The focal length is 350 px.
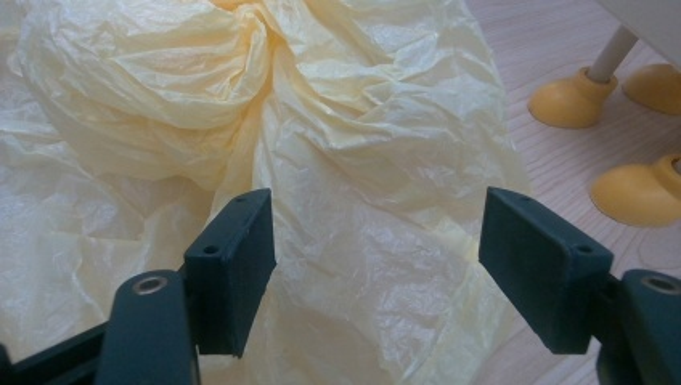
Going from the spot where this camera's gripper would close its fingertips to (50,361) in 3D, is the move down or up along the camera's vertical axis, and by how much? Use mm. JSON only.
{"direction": "down", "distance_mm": 19}

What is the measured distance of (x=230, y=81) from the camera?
124mm

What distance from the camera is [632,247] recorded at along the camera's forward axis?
0.614 ft

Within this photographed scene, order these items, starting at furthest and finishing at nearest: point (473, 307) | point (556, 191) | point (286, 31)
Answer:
point (556, 191) → point (473, 307) → point (286, 31)

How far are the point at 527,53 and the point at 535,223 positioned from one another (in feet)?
0.875

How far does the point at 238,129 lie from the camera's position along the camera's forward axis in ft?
0.431

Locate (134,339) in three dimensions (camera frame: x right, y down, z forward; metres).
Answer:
(-0.030, 0.021, 0.051)

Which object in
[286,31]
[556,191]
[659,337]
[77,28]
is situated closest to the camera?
[659,337]

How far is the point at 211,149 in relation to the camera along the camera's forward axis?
13.0 centimetres

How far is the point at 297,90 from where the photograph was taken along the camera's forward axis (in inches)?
5.09

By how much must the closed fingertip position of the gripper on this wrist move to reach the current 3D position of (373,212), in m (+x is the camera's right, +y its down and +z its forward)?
(0.003, 0.001, 0.027)

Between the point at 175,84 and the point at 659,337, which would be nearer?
the point at 659,337

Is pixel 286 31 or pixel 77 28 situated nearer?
pixel 77 28

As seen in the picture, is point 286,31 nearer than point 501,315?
Yes

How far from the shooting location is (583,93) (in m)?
0.223

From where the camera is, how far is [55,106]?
0.371 ft

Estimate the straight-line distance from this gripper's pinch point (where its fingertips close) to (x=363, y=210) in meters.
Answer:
0.025

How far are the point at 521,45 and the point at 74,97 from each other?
0.314 m

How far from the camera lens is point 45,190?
0.451ft

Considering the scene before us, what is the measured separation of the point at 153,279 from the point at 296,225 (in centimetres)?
5.8

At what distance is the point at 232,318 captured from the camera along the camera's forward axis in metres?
0.067

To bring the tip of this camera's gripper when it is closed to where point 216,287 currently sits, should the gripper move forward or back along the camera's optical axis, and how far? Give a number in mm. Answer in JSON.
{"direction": "back", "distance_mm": 48}

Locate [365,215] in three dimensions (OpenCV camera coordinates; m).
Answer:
(0.010, 0.009, 0.139)

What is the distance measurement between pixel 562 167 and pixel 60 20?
0.253m

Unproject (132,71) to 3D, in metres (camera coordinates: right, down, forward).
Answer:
(-0.066, -0.038, 0.109)

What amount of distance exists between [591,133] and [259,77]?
22.7 centimetres

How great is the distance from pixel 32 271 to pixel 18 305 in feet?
0.038
